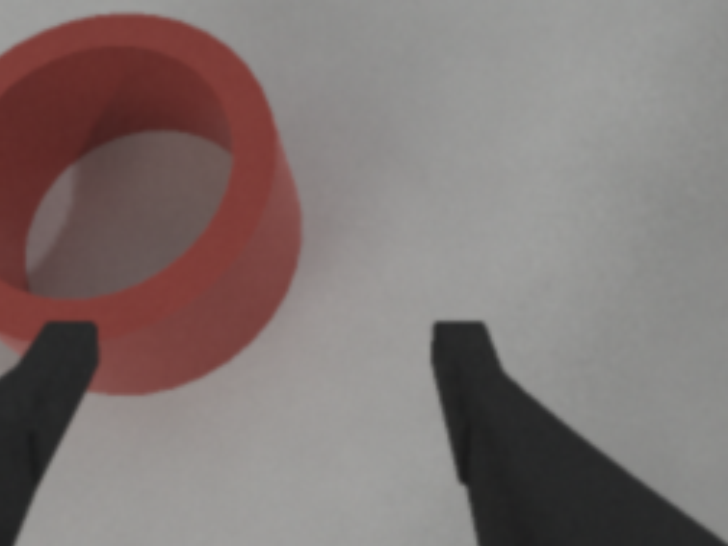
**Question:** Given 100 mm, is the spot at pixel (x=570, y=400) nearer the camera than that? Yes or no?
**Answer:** no

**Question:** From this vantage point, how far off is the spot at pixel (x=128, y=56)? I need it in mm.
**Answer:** 268 mm

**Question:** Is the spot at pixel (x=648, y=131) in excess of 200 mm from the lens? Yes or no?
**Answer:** yes

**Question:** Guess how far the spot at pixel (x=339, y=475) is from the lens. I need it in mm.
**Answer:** 263 mm

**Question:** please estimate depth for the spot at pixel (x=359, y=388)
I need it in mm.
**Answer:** 271 mm

